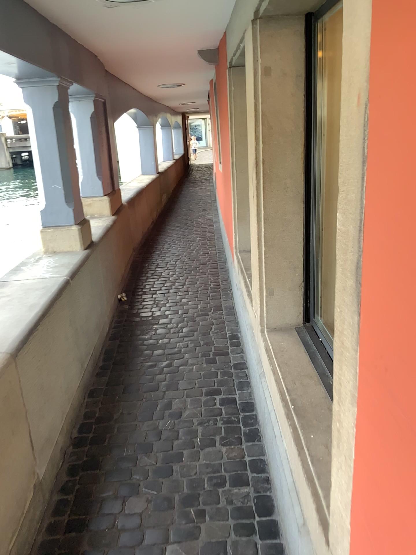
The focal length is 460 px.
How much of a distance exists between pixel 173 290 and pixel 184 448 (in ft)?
7.37

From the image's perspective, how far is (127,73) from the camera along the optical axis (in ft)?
16.3

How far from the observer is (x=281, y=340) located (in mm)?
2119

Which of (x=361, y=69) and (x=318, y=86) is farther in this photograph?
(x=318, y=86)

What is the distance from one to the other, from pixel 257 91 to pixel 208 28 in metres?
1.47

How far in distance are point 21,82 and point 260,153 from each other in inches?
68.8

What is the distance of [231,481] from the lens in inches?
78.5

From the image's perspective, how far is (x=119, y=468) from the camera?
212cm

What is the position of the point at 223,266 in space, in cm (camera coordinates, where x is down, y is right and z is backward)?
(-5, 17, -495)

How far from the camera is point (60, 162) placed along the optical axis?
314cm

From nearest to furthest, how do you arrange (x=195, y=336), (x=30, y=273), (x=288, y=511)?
(x=288, y=511), (x=30, y=273), (x=195, y=336)

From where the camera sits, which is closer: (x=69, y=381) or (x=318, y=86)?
(x=318, y=86)

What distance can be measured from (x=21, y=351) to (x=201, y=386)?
1.21 metres

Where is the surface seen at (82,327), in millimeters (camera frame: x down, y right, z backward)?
(344, -767, -2840)

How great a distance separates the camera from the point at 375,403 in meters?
0.70

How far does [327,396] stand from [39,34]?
7.66 ft

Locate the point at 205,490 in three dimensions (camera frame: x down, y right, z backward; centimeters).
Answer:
(93, -1, -196)

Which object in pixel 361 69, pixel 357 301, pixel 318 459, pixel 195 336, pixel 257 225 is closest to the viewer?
pixel 361 69

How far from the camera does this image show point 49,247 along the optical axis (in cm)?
318

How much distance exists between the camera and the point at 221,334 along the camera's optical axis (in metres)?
3.43

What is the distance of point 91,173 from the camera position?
15.1ft

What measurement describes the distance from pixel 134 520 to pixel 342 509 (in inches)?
46.9
